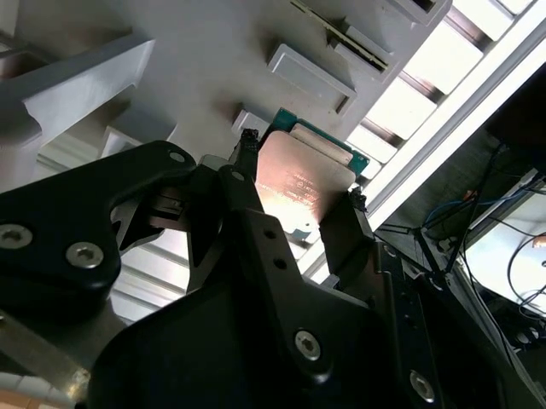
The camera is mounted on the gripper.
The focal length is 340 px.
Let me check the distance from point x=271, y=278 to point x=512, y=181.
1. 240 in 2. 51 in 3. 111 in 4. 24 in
2.
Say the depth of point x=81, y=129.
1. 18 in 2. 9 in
2.
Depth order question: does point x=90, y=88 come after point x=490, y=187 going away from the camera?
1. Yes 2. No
2.
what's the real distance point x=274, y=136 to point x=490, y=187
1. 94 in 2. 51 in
2.
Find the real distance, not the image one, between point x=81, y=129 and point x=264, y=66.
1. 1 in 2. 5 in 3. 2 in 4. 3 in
2.
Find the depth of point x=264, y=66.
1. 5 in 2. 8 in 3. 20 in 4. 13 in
2.
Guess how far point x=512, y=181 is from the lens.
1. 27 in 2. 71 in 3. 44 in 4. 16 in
3.
